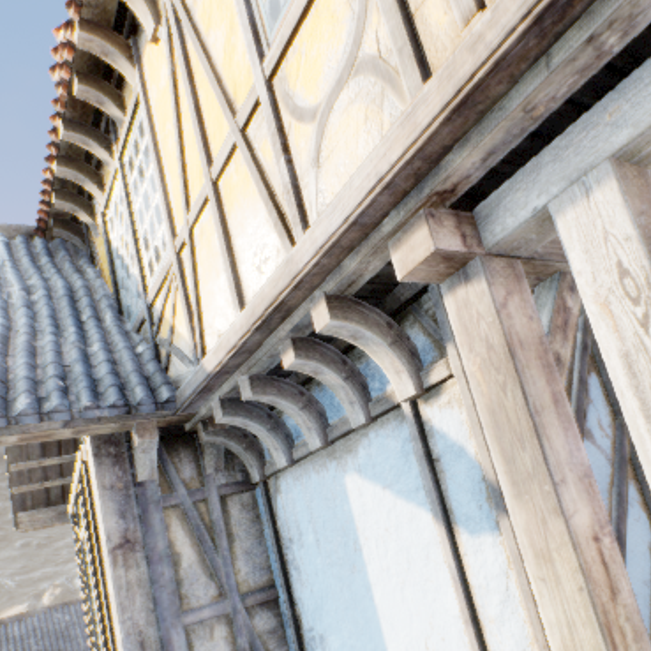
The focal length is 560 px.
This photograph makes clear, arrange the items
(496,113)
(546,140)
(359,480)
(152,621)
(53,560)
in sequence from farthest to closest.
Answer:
1. (53,560)
2. (152,621)
3. (359,480)
4. (546,140)
5. (496,113)

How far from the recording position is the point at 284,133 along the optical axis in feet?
9.42

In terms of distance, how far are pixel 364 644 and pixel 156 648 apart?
159 centimetres

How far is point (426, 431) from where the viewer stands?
2858 mm

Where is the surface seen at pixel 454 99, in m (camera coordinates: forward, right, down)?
(1.85, 0.41, -0.68)

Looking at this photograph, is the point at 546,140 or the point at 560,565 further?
the point at 546,140

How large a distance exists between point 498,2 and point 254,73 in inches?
63.4

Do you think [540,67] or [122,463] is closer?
[540,67]

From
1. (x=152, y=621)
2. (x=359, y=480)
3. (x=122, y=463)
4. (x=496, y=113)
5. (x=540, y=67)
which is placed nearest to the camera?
(x=540, y=67)

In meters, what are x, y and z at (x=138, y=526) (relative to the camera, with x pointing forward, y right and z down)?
(4.21, -1.40, 1.54)

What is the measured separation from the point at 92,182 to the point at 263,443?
3.21 m

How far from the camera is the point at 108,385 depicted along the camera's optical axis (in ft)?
13.8

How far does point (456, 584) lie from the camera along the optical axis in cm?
259

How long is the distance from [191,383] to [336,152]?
6.81 ft

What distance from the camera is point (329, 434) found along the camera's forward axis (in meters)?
3.59

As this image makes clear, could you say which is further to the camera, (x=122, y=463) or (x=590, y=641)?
(x=122, y=463)

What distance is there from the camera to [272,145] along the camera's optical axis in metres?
2.90

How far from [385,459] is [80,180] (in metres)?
4.46

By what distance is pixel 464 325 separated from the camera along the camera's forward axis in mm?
2377

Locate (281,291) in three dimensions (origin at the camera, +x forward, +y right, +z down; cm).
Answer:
(282, -20, -14)

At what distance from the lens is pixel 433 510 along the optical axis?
275 cm

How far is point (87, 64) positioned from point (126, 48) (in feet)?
1.58

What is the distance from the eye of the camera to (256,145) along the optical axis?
314 centimetres
